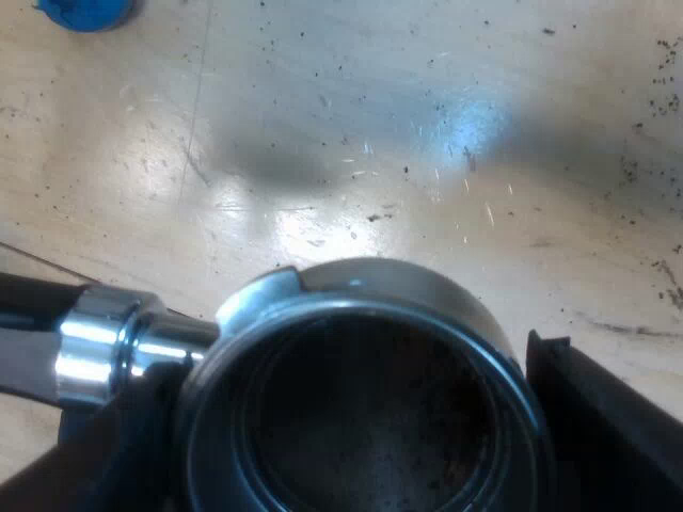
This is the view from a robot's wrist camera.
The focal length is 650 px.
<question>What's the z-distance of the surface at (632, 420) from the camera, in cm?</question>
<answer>Around 8.3 centimeters.</answer>
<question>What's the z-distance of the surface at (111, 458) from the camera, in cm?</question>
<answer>Around 7.9 centimeters.</answer>
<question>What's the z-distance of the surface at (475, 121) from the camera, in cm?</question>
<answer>Around 27.6 centimeters.</answer>
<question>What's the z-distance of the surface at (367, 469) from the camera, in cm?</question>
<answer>Around 13.0 centimeters.</answer>
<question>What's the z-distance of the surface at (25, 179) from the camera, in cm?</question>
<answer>Around 34.5 centimeters.</answer>
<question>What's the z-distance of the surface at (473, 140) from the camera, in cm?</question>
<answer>Around 27.8 centimeters.</answer>
